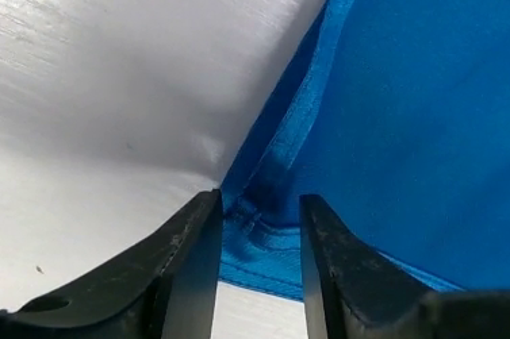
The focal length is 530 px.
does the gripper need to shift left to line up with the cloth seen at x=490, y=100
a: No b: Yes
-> a: No
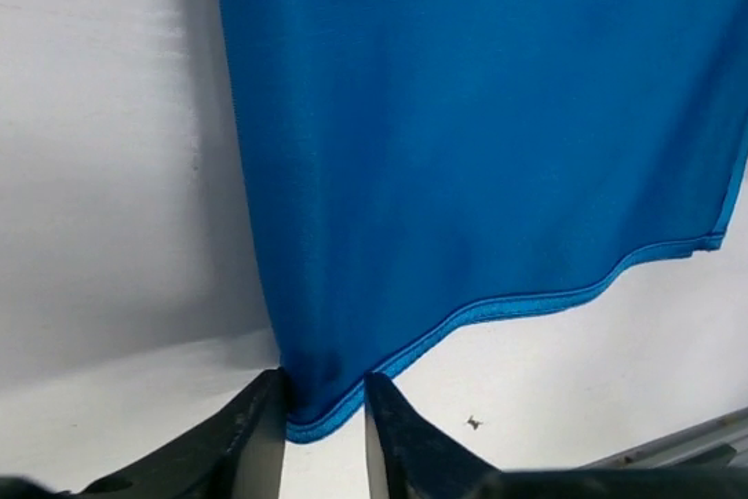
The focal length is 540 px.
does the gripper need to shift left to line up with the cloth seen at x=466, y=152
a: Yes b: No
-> b: No
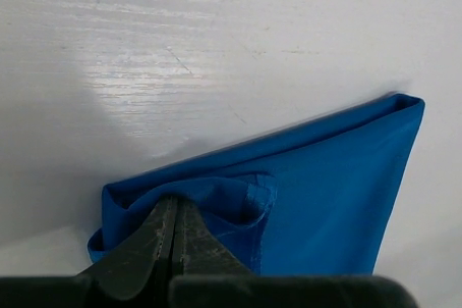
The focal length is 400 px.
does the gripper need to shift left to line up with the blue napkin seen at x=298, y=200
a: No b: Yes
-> a: No
